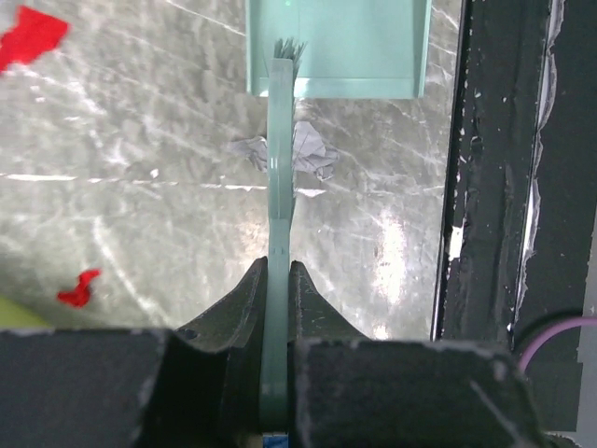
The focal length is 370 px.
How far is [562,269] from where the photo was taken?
31.0 centimetres

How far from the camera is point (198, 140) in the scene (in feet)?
1.046

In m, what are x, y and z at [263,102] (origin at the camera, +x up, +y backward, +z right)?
(0.106, -0.312, -0.029)

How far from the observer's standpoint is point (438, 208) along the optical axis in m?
0.314

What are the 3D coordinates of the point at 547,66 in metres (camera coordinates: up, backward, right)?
(0.129, -0.293, 0.203)

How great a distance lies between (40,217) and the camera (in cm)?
33.4

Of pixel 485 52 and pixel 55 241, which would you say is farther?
pixel 55 241

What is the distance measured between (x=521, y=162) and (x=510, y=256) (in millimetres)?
80

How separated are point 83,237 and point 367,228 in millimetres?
259

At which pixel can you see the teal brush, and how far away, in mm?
[281,187], 133 mm

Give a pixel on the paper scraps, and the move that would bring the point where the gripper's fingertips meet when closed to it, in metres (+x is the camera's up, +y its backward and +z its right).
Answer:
(308, 150), offset (0.083, -0.165, 0.015)

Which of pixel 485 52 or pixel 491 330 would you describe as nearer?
pixel 485 52

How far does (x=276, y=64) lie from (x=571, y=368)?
0.363 meters

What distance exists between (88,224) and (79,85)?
12.3 centimetres

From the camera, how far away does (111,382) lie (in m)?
0.033

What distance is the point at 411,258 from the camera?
0.321 metres

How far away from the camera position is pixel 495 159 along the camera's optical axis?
1.001ft

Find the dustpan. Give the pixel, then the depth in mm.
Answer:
[336,46], 294 mm

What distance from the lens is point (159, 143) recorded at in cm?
32.1
